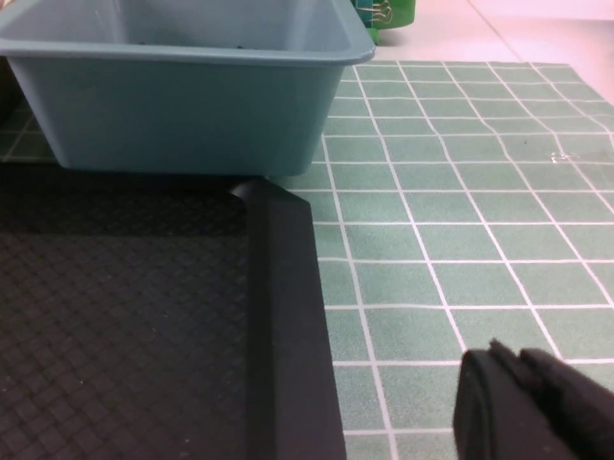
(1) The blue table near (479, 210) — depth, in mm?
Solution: The camera is 419 millimetres from the blue table near (479, 210).
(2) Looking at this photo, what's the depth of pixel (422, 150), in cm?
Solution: I'd say 48.6 centimetres.
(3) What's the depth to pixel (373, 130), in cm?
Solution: I'd say 51.0 centimetres.
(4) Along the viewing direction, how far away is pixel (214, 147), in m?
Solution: Around 0.383 metres.
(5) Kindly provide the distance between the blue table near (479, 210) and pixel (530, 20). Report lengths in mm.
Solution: Close to 502 millimetres.
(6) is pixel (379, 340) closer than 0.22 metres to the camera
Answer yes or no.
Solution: No.
